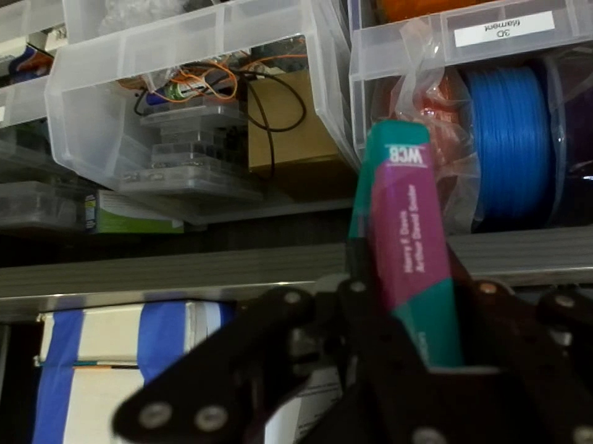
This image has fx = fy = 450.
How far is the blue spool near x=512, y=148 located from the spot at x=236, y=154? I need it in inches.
13.3 in.

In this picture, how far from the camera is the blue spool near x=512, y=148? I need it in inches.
16.6 in.

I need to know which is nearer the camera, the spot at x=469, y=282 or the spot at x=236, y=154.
The spot at x=469, y=282.

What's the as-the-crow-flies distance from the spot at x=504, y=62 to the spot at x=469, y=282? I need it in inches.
16.3 in.

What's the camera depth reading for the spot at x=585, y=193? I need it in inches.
15.9 in.

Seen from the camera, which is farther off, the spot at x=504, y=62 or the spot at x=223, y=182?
The spot at x=223, y=182.

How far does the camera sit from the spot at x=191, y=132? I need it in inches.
21.8 in.

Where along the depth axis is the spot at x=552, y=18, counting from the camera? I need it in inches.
14.6 in.

